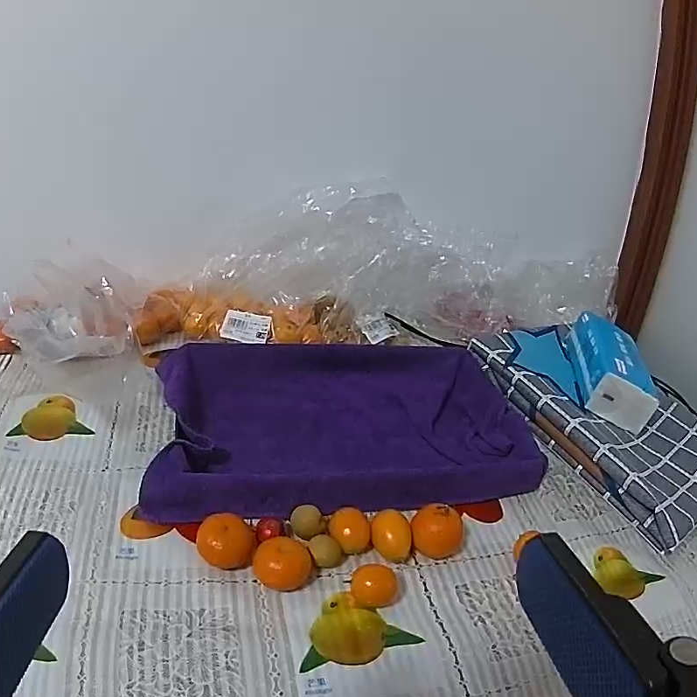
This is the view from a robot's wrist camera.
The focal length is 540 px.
Planning a pinch grasp: is the large orange located at (281,560) narrower than the 3 centimeters finger gap?
Options: No | Yes
No
Give the depth of the large orange located at (281,560) relative to the camera.
Options: 8.2 centimeters | 35.8 centimeters | 21.9 centimeters | 13.4 centimeters
35.8 centimeters
What's the camera's distance to the purple towel?
Options: 51.8 centimeters | 27.8 centimeters | 96.7 centimeters
51.8 centimeters
